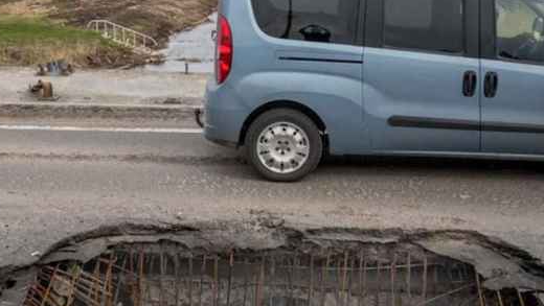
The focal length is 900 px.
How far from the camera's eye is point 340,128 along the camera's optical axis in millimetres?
8417

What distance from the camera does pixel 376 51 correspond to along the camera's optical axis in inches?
328

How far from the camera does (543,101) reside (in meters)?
8.29

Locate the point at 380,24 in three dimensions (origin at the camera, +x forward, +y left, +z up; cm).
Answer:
(836, -99, 119)

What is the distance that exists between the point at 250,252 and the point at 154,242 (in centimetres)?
76

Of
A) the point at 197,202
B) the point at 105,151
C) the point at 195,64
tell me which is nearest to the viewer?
the point at 197,202

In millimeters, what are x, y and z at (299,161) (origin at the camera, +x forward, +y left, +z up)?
(8476, -258, -79)

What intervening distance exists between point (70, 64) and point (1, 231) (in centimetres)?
790

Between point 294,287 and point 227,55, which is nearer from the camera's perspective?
point 294,287

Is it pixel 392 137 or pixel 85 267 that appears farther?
pixel 392 137

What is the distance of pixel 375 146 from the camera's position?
27.9 ft

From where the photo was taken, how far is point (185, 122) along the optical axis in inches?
439

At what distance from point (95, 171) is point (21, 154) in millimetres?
1166

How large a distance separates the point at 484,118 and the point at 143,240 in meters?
3.41

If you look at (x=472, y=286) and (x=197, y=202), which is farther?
(x=197, y=202)

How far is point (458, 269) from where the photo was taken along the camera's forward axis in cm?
668

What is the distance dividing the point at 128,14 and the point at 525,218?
24480 millimetres

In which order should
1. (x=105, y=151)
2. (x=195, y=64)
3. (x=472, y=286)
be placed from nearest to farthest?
(x=472, y=286), (x=105, y=151), (x=195, y=64)

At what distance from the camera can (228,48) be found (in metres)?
8.33

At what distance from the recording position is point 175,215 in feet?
24.6

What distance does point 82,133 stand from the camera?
34.3 feet

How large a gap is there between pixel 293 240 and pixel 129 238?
129 centimetres

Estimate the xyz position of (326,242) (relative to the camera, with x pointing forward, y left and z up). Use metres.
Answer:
(7.04, -0.43, -0.70)
